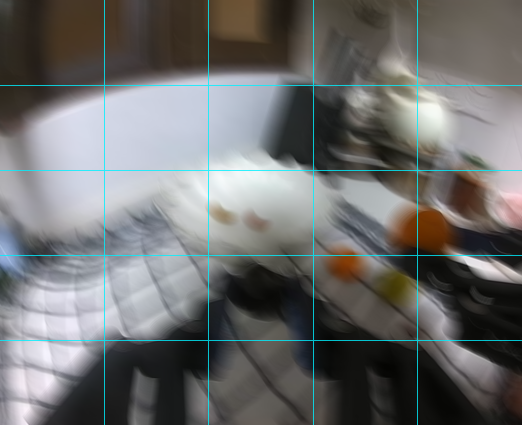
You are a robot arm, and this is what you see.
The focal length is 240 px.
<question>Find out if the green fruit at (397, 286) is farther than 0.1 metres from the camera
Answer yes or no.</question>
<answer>Yes</answer>
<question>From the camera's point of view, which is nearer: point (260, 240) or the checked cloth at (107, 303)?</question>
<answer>The checked cloth at (107, 303)</answer>
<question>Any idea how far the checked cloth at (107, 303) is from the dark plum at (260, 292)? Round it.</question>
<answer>About 0.28 metres</answer>
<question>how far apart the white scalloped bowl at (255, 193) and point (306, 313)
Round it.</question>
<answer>About 0.41 metres</answer>
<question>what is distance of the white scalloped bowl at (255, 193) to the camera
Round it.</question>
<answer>About 0.49 metres</answer>
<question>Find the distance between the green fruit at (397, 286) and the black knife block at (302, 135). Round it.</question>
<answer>About 0.33 metres</answer>
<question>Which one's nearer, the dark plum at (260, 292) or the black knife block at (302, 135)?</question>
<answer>The dark plum</answer>
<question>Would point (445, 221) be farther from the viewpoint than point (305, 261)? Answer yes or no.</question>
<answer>No</answer>
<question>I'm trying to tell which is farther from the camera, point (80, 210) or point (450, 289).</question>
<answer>Point (80, 210)</answer>
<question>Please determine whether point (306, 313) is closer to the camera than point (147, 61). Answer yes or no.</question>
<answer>Yes</answer>
